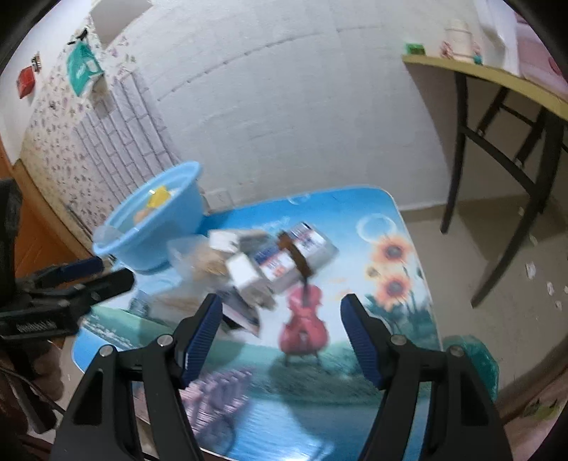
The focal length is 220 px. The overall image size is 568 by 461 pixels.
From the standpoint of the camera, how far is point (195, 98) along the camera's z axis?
23.50 inches

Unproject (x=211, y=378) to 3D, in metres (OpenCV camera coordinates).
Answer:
(-0.066, 0.132, 0.168)

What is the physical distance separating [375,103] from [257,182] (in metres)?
0.538

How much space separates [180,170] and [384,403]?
0.466m

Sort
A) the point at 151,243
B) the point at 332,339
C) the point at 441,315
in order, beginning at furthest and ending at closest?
the point at 441,315, the point at 151,243, the point at 332,339

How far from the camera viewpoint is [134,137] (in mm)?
701

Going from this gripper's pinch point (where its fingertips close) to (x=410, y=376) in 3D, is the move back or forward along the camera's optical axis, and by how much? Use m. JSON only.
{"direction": "back", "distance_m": 0.078}

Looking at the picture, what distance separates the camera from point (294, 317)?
7.69 inches

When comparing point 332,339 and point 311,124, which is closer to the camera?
point 332,339

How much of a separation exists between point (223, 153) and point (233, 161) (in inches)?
2.03

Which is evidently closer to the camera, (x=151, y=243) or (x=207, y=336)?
(x=207, y=336)

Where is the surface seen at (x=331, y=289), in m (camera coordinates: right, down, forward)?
(0.049, 0.049, 0.205)

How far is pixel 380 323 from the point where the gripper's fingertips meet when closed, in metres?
0.063

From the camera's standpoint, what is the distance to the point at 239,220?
34.5cm

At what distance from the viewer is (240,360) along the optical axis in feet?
0.576

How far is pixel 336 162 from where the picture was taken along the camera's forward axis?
0.743 m

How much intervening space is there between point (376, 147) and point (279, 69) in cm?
42.3

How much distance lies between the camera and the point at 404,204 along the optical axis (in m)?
0.825

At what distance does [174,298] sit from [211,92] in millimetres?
682

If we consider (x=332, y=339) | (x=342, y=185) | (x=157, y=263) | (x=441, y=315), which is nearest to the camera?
(x=332, y=339)

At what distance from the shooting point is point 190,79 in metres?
0.544

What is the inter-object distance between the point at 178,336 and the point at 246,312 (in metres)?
0.124

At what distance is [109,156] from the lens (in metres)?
0.766

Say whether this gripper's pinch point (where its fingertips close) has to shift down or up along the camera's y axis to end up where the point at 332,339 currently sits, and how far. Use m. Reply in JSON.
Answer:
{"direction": "down", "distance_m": 0.049}

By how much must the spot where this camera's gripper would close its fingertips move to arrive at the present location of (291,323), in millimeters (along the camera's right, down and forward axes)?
(8, 42, 62)

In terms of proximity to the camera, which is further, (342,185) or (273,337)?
(342,185)

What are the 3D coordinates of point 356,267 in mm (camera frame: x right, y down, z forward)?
(77, 30, 214)
